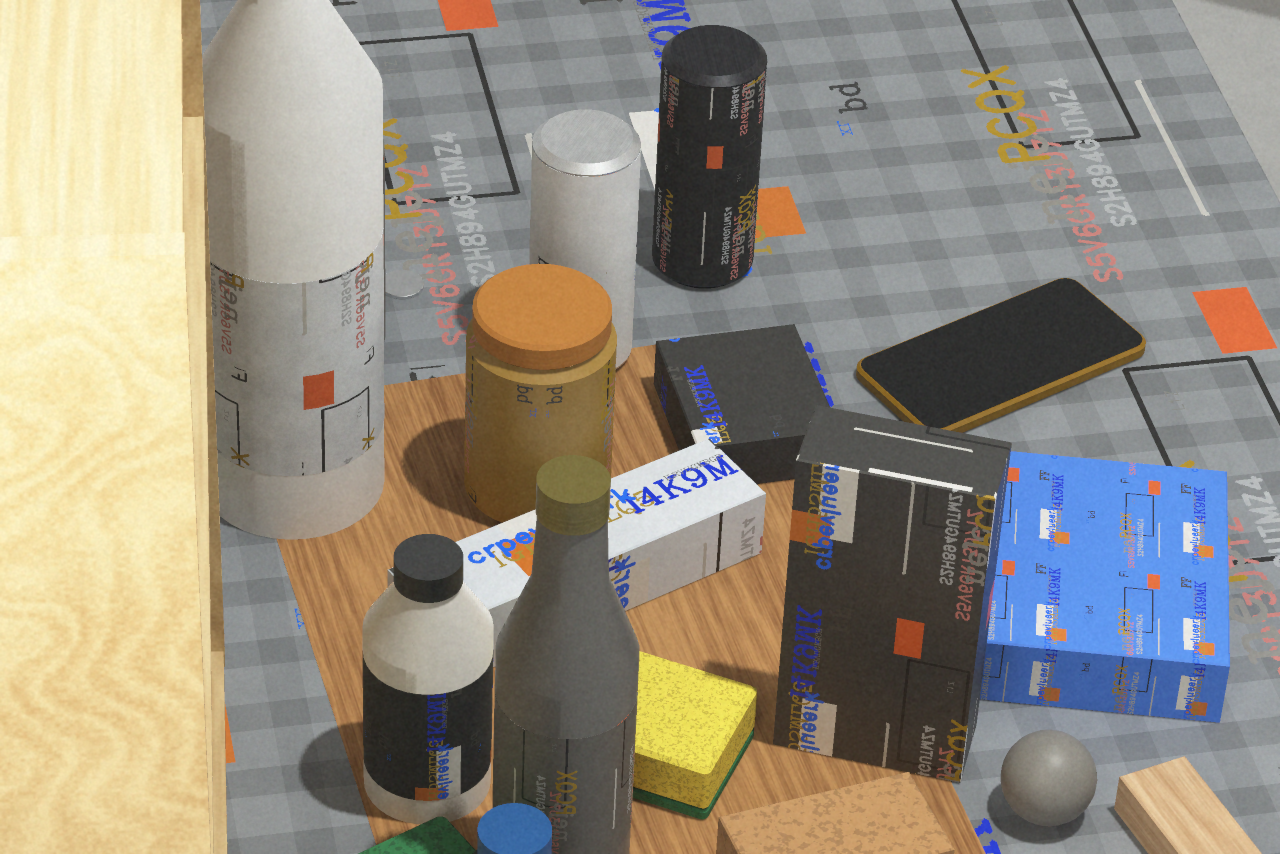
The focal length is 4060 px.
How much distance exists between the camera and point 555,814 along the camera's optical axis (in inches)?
67.31

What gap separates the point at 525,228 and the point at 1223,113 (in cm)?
40.3

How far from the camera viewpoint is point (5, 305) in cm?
111.6

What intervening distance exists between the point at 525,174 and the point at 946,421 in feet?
0.976

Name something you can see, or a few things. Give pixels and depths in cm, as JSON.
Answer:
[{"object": "bottle", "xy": [569, 673], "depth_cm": 166.3}, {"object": "ball", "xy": [1048, 777], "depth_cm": 178.7}]

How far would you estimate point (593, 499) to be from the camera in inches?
63.82

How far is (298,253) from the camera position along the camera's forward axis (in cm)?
183.4

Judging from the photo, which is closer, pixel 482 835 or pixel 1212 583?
pixel 482 835

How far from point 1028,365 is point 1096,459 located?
0.369 ft

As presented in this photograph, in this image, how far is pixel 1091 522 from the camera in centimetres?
191.9

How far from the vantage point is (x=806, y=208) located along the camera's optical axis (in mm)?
2163

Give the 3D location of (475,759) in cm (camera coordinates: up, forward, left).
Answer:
(-14.6, 178.9, 7.2)

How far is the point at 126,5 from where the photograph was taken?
47.35 inches

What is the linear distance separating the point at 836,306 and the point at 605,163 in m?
0.193

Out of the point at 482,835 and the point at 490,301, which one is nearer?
the point at 482,835

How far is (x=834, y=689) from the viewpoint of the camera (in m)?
1.816

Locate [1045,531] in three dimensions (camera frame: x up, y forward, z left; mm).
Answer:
(-49, 1913, -191)

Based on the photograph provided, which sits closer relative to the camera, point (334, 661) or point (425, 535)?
point (425, 535)
